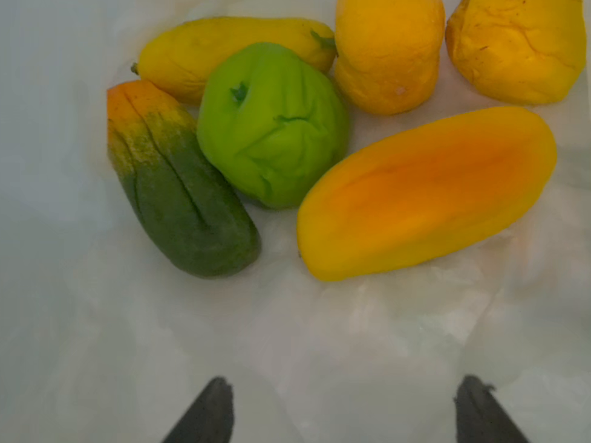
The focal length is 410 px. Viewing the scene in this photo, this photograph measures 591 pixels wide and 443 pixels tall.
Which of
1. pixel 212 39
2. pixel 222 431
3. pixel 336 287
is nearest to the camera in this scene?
pixel 222 431

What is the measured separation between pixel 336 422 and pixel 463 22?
184 mm

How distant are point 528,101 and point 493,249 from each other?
7.3cm

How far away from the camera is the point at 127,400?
8.35 inches

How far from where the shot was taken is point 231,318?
21.0cm

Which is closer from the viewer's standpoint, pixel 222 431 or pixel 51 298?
pixel 222 431

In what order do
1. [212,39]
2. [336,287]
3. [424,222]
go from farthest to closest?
1. [212,39]
2. [336,287]
3. [424,222]

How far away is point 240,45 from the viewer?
0.708ft

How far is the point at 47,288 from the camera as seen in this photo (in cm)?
25.1

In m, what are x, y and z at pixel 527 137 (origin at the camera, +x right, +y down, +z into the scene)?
(0.098, -0.033, 0.158)

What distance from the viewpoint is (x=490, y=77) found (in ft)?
0.606

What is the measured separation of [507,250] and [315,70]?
0.123 meters

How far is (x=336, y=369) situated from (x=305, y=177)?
0.268 ft

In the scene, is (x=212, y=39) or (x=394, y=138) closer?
(x=394, y=138)

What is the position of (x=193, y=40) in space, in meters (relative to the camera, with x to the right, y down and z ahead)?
(-0.056, -0.097, 0.225)

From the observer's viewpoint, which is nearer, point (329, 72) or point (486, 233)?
point (486, 233)

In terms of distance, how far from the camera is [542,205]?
185mm

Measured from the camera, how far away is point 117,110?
0.226 meters

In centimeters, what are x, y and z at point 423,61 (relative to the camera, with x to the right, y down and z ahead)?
(6.4, -7.5, 18.7)

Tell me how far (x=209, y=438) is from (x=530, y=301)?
0.488 feet

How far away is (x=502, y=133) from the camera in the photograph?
0.160m

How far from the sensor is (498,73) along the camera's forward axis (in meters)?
0.182

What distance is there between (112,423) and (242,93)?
0.155m
